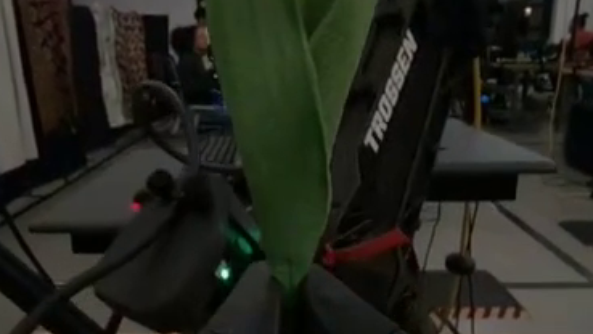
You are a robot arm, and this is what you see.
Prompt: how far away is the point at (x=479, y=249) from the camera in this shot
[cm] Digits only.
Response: 302.1

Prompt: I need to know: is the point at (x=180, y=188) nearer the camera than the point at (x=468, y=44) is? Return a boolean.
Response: true

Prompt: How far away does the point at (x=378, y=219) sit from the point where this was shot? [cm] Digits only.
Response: 34.0

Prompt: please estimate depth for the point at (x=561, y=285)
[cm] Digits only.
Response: 259.6

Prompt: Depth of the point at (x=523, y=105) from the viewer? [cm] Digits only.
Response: 539.8

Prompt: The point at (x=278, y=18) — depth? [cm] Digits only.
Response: 9.0

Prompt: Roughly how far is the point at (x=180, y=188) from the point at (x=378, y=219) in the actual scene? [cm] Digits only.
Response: 14.6

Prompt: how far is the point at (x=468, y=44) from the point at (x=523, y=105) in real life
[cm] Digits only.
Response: 541.6

